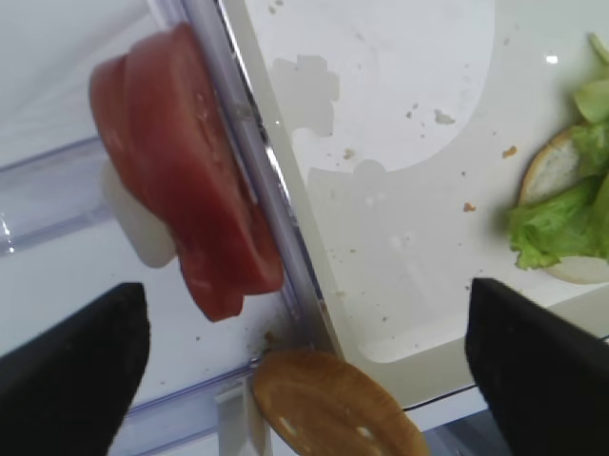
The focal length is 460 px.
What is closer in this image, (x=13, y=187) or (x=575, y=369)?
(x=575, y=369)

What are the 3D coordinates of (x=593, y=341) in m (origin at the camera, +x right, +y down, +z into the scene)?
(0.049, 0.023, 0.079)

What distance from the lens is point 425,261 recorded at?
0.235m

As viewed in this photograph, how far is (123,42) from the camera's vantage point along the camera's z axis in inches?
6.80

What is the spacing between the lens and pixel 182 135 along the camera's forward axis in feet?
0.378

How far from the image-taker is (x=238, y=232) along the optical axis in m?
0.134

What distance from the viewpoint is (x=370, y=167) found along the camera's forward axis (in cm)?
20.9

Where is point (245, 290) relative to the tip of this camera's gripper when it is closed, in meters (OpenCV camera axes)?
(-0.020, 0.000, 0.030)

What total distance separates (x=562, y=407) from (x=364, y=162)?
0.147 metres

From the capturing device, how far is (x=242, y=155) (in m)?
0.196

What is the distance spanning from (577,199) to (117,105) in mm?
190

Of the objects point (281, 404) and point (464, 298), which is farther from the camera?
point (281, 404)

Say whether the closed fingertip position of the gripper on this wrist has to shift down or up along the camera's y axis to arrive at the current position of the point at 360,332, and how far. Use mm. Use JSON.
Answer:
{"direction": "down", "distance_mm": 40}

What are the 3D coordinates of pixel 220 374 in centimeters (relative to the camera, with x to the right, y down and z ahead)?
(-4.5, 8.9, 24.6)

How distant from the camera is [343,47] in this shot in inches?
7.29

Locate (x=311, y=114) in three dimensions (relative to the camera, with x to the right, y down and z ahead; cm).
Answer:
(0.2, -3.8, 19.4)

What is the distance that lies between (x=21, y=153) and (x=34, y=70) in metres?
0.033

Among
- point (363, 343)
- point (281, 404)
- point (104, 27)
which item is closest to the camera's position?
point (104, 27)

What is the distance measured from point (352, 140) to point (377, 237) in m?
0.052

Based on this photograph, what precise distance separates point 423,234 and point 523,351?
0.146 metres

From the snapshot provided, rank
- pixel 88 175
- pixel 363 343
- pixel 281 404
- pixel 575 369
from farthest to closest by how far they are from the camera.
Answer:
1. pixel 363 343
2. pixel 281 404
3. pixel 88 175
4. pixel 575 369

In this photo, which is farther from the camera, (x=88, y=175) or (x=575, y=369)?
(x=88, y=175)

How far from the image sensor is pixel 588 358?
74 mm

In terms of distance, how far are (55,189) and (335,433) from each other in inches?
6.20

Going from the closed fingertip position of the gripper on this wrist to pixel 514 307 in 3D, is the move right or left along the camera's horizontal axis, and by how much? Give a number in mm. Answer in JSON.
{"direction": "right", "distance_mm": 42}

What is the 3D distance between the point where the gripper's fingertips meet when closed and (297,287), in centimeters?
10.7

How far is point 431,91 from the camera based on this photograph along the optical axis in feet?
0.650
